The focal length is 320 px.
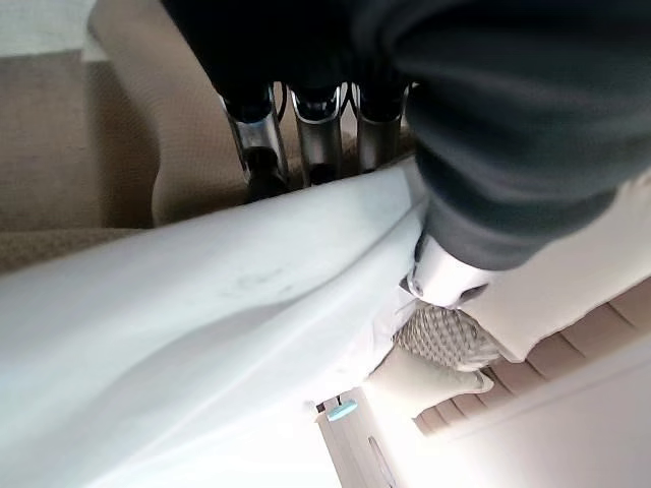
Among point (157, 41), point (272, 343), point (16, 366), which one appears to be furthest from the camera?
point (157, 41)

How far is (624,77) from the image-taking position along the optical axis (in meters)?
0.05

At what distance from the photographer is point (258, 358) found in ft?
0.34

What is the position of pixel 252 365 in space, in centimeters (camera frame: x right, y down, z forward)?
(-2.6, 3.4, 10.5)

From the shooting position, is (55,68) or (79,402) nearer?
(79,402)

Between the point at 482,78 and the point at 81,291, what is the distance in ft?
0.33

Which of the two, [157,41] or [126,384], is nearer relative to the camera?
[126,384]

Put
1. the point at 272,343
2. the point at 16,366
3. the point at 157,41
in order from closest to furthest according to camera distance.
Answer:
1. the point at 16,366
2. the point at 272,343
3. the point at 157,41

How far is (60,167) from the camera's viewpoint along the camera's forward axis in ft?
0.60

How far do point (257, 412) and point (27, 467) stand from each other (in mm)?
66

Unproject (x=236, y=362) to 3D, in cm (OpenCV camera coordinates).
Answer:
(-3.0, 3.1, 10.0)

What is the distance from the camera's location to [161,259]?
0.09 metres

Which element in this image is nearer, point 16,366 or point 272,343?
point 16,366

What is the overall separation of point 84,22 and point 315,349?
24.3cm

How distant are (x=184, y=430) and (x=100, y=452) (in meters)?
0.03

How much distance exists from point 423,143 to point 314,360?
0.09 m

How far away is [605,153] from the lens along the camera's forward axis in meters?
0.06

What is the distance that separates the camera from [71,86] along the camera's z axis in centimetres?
19.0

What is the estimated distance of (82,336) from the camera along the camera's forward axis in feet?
0.27

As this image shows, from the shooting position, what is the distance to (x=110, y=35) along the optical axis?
7.48 inches

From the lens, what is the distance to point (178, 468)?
0.13 meters

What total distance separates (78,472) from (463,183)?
0.12 m

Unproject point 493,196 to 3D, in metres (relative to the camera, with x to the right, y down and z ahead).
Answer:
(0.038, -0.015, 0.075)
